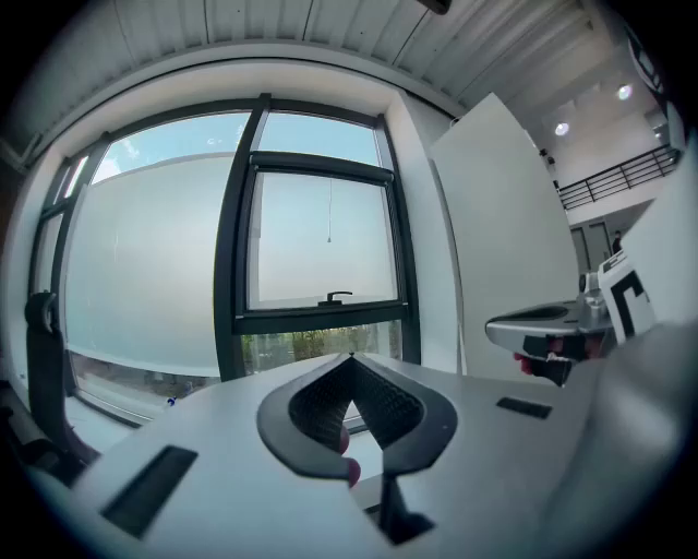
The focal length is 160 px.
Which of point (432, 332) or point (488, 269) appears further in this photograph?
point (432, 332)

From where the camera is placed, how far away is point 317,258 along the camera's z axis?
837 millimetres

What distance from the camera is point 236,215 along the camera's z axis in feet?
2.05

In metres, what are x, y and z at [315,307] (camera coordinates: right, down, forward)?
(-0.157, 0.139, 0.739)

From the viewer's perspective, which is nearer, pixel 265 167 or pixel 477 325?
pixel 477 325

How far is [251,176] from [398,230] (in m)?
0.85

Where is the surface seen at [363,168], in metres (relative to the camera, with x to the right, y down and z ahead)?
(0.083, -0.659, 0.895)

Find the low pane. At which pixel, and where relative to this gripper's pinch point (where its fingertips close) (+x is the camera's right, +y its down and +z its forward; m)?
(311,346), offset (-0.205, 0.303, 0.683)

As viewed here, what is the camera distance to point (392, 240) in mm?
951

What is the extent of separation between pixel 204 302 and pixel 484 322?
116.7 cm

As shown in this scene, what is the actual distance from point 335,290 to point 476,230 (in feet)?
2.24

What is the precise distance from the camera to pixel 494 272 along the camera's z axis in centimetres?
45.6

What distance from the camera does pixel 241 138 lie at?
0.65m

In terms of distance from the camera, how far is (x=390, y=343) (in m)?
0.96

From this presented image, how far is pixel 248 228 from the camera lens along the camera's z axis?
683mm

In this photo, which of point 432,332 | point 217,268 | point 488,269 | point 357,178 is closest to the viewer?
point 488,269

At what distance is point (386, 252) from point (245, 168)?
0.90 metres

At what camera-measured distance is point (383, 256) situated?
3.167ft
